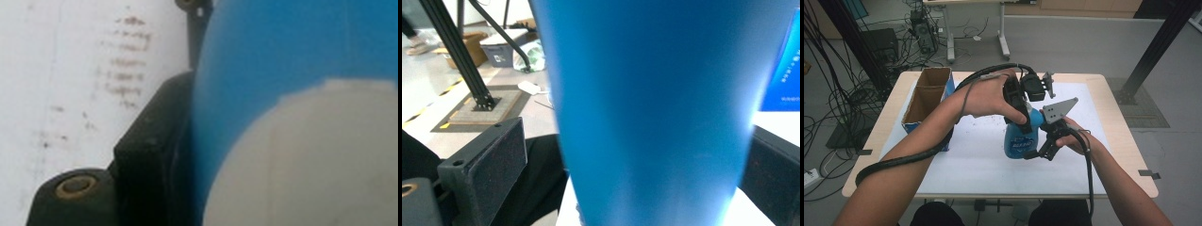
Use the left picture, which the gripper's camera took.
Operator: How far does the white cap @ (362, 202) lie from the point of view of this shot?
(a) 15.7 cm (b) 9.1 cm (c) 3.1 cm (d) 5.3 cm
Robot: d
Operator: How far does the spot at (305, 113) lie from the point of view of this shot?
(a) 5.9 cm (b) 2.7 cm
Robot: a
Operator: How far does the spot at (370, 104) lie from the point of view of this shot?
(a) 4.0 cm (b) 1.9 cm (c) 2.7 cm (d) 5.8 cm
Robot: d
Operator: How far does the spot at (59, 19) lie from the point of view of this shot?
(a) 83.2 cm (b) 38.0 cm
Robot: b
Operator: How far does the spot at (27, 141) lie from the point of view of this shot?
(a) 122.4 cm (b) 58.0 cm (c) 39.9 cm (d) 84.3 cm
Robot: c
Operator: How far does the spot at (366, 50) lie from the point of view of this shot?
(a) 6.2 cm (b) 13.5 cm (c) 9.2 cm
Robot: a
